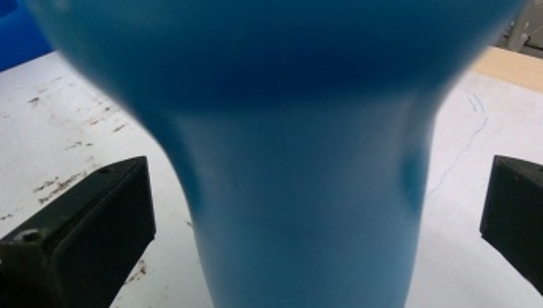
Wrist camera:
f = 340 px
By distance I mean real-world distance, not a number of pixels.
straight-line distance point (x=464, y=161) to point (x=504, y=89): 8.6 centimetres.
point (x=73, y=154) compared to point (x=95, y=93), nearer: Point (x=73, y=154).
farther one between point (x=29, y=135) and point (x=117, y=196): Point (x=29, y=135).
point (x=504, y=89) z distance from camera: 23.8 centimetres.
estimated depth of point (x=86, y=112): 27.7 centimetres.
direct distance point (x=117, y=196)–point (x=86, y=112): 23.3 centimetres.
